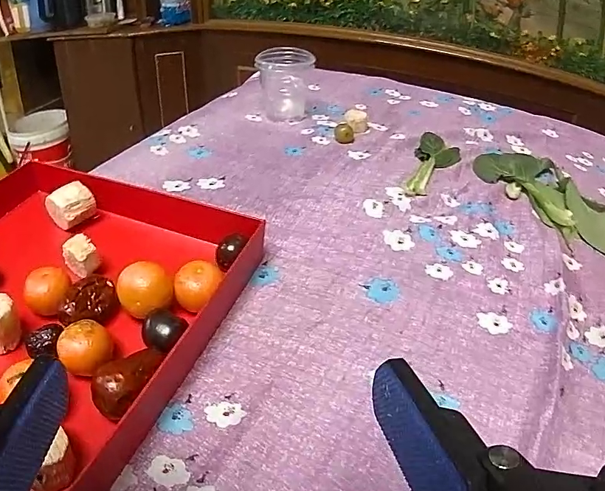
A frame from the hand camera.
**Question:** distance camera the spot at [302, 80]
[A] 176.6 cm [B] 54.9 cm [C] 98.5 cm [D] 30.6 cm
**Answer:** B

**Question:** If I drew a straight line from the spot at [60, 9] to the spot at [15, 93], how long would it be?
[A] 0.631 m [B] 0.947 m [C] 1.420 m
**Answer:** A

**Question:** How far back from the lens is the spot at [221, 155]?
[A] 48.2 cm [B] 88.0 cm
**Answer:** A

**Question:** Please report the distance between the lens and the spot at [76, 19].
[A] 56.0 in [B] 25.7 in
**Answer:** A

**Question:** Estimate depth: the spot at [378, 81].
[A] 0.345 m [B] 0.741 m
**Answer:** B

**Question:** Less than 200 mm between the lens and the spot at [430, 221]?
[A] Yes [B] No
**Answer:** B

